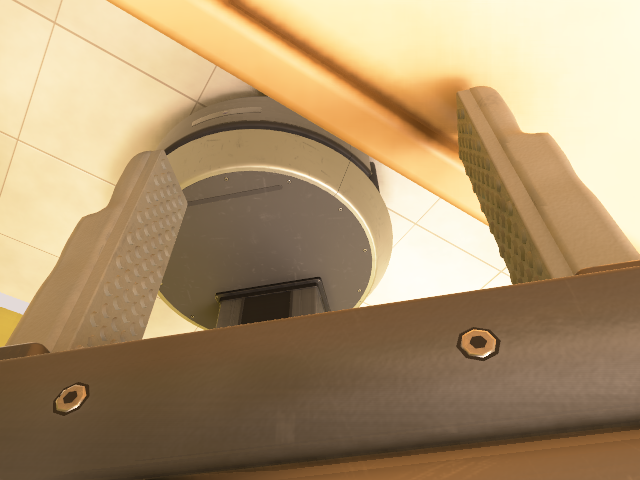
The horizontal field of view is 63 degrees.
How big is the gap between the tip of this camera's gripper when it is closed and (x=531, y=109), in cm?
6.4

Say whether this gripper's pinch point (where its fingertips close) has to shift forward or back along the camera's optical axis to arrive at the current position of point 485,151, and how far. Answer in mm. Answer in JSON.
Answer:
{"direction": "back", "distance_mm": 36}

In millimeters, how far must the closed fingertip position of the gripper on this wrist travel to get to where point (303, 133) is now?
831

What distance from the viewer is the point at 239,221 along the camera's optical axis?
39.20 inches

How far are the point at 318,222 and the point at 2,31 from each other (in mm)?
723

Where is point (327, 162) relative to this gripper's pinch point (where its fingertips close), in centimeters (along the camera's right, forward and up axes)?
(1.6, 80.9, 11.7)

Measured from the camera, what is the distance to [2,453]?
61 millimetres

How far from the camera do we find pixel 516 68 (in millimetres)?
143

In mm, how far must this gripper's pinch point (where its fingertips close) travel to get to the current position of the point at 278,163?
788

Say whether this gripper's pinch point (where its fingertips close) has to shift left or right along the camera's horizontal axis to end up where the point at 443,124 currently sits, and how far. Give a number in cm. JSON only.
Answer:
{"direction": "right", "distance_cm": 3.9}

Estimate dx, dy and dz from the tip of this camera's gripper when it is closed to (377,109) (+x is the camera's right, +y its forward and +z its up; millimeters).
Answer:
(19, 1, 12)

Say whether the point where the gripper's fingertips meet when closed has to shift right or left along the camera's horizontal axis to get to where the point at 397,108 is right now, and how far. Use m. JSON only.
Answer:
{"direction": "right", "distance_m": 0.026}

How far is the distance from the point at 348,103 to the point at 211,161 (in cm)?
81.7

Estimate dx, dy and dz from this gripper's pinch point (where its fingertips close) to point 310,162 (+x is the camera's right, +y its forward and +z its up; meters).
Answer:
(-0.015, 0.795, 0.115)

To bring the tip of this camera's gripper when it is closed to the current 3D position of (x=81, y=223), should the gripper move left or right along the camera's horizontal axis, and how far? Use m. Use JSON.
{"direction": "left", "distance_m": 0.055}

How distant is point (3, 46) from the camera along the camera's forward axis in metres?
1.040

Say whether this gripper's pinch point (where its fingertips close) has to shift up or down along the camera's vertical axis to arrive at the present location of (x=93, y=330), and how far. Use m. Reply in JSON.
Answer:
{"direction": "down", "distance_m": 0.043}

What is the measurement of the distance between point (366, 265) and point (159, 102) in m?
0.559

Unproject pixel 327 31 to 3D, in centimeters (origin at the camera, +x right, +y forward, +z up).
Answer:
(0.2, 13.7, 5.5)

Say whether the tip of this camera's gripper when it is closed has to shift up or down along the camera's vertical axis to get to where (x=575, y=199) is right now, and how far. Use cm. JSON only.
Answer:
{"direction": "down", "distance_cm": 1.8}
